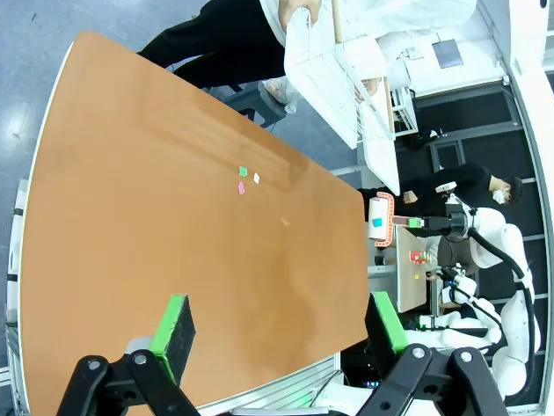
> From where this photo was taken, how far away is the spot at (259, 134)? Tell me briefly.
The distance from the camera to the spot at (259, 134) is 74.3 centimetres.
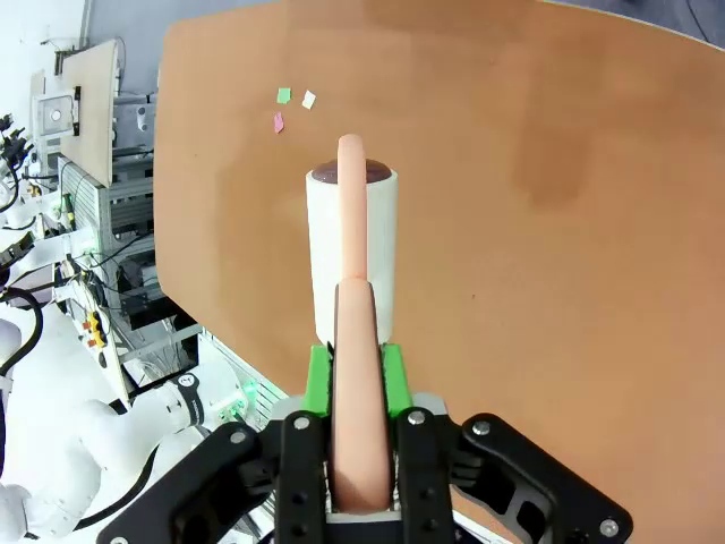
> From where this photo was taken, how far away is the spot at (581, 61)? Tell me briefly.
The distance from the camera to the spot at (581, 61) is 27.8 centimetres.
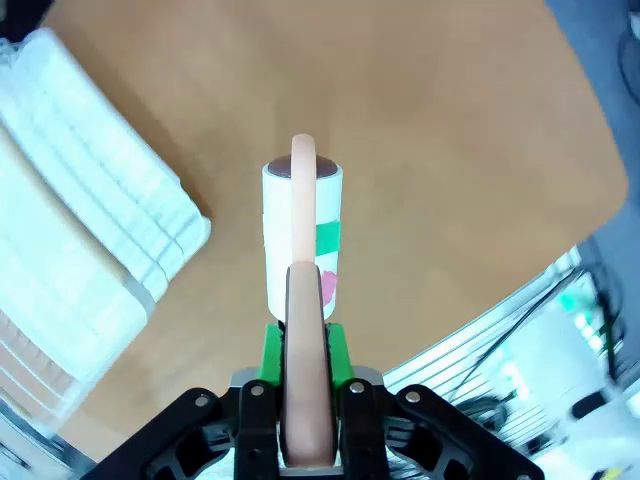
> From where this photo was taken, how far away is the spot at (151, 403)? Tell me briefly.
The distance from the camera to the spot at (151, 403) is 54.5 centimetres.
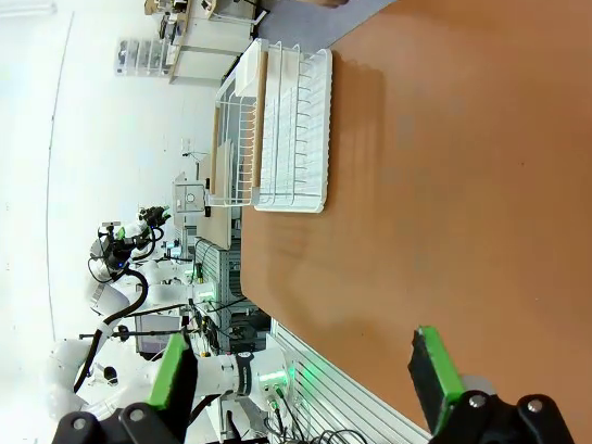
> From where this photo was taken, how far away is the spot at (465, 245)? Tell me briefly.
The distance from the camera to the spot at (465, 245) is 40.5 centimetres.
